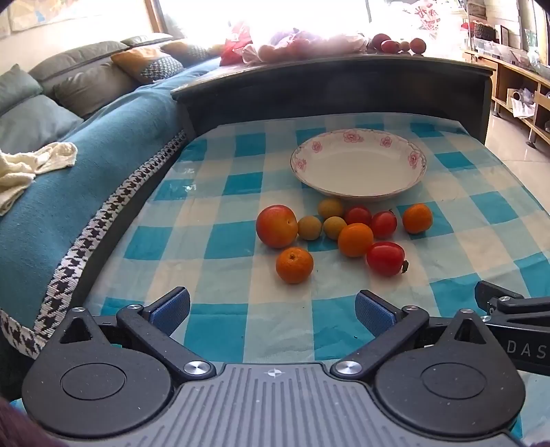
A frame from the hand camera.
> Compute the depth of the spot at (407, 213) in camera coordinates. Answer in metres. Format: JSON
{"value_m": 0.241}
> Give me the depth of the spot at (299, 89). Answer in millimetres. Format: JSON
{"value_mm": 400}
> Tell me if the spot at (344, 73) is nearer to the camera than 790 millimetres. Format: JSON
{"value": true}
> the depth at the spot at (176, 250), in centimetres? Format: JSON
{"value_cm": 28.7}
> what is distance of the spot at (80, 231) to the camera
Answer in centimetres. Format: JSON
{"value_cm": 22.8}
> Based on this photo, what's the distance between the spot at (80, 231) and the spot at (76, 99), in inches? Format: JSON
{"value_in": 43.1}
